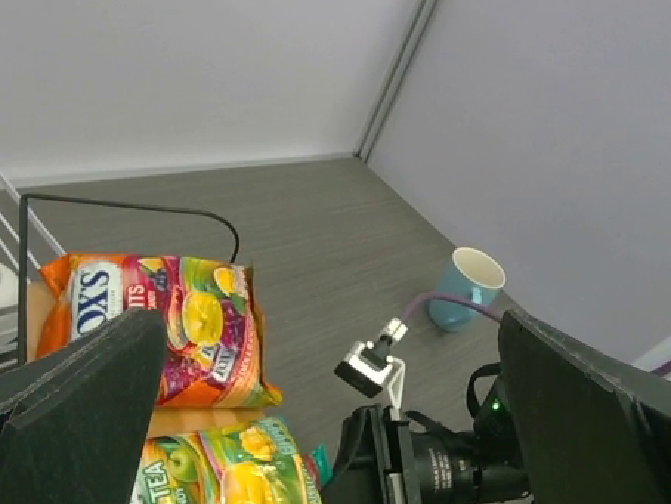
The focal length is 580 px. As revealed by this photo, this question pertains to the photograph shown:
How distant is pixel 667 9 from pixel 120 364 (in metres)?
0.872

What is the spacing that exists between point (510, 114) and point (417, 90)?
0.682 ft

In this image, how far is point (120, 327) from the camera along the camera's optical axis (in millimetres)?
124

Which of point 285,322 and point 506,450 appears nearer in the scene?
point 506,450

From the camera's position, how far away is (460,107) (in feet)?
3.360

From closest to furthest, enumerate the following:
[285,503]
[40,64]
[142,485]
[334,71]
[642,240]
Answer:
1. [142,485]
2. [285,503]
3. [40,64]
4. [642,240]
5. [334,71]

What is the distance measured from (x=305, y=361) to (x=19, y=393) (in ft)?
2.022

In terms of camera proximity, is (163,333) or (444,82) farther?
(444,82)

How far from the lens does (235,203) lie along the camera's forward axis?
0.898 m

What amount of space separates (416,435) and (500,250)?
0.626 meters

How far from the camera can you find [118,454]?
4.66 inches

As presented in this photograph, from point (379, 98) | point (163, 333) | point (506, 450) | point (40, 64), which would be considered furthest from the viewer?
point (379, 98)

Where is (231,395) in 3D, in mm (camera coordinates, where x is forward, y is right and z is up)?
(394, -70, -97)

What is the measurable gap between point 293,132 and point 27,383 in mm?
995

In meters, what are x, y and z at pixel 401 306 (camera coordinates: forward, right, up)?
(0.843, 0.096, -0.079)

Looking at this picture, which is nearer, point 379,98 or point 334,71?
point 334,71

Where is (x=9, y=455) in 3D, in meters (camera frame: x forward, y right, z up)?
(0.080, -0.045, -0.028)

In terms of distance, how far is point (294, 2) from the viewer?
2.866 ft

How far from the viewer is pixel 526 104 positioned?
0.928 meters

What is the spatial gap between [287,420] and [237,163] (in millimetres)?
509

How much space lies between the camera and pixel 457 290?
30.98 inches

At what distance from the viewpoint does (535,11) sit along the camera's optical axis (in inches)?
35.10

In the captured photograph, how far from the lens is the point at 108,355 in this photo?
113 millimetres
